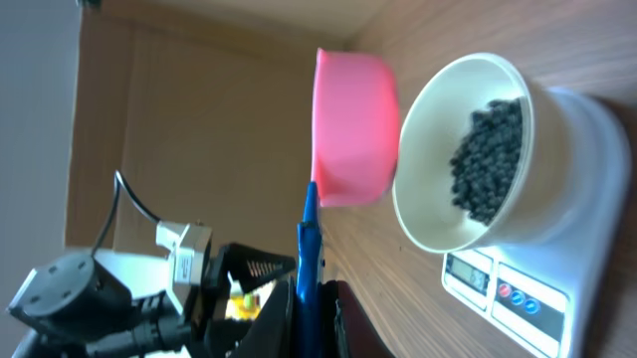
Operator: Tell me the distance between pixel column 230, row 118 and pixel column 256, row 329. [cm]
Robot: roughly 94.7 cm
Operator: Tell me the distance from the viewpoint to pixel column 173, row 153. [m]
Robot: 0.937 m from the camera.
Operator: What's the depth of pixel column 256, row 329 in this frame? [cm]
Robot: Its depth is about 6.5 cm.
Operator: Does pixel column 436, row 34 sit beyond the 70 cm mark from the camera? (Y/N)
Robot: N.
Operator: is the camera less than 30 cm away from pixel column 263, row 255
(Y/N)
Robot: N.
